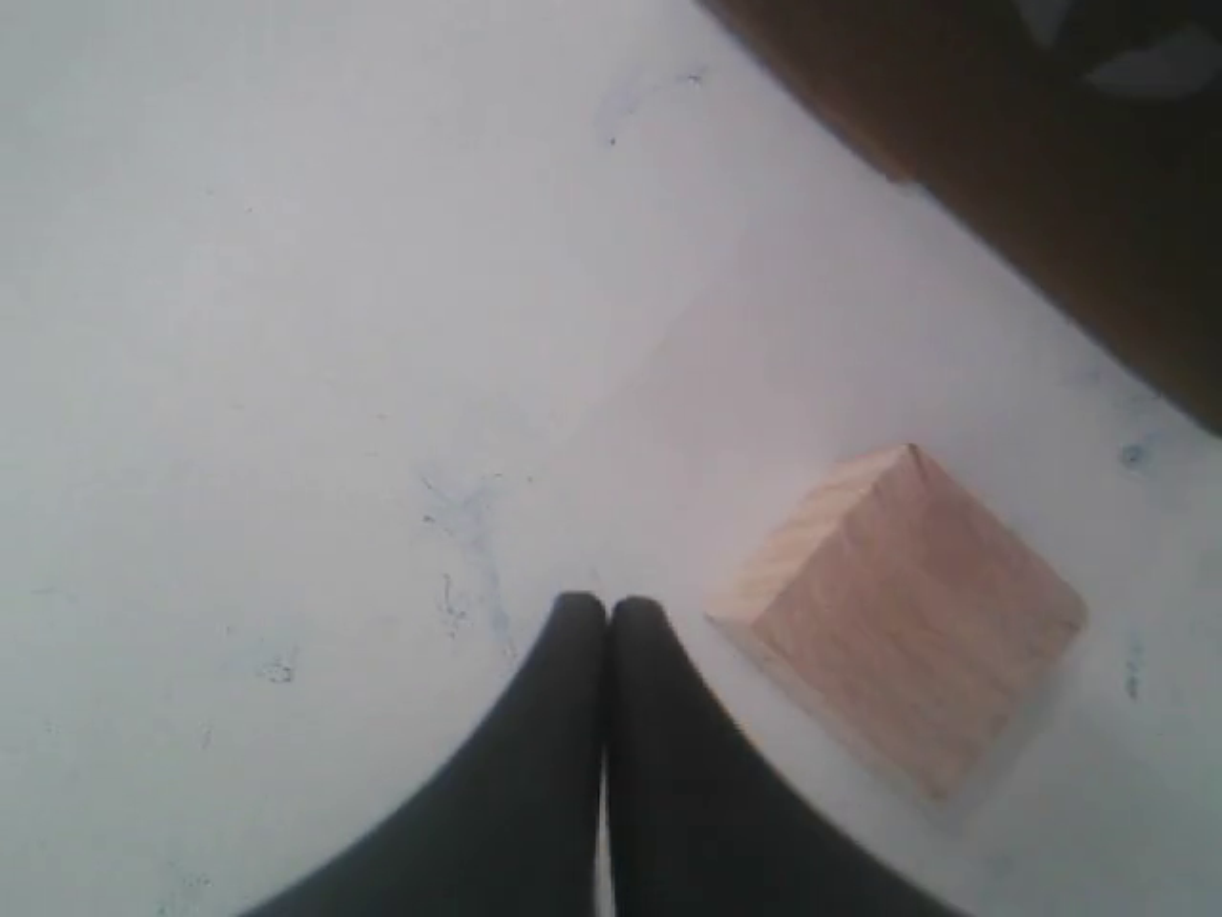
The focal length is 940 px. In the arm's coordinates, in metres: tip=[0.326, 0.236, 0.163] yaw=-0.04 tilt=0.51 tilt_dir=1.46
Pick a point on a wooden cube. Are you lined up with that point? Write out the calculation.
Wooden cube: pixel (898, 614)
Spot straight below the gripper: (574, 611)
Gap right in the image ≈ 0.072 m
Gap up in the image ≈ 0.003 m
Image right, in the arm's axes = (cos(yaw), sin(yaw)) = (cos(-0.04), sin(-0.04)) = (0.999, -0.040)
Image up, in the arm's axes = (-sin(yaw), cos(yaw)) = (0.040, 0.999)
Move = gap right * image right + gap up * image up = 0.072 * (0.999, -0.040) + 0.003 * (0.040, 0.999) = (0.072, 0.000) m
Target = tip + move = (0.326, 0.236) + (0.072, 0.000) = (0.398, 0.236) m
Length of the move = sqrt(0.072^2 + 0.000^2) = 0.072 m
Lined up (within 0.02 m)? 0.072 >= 0.02, so no
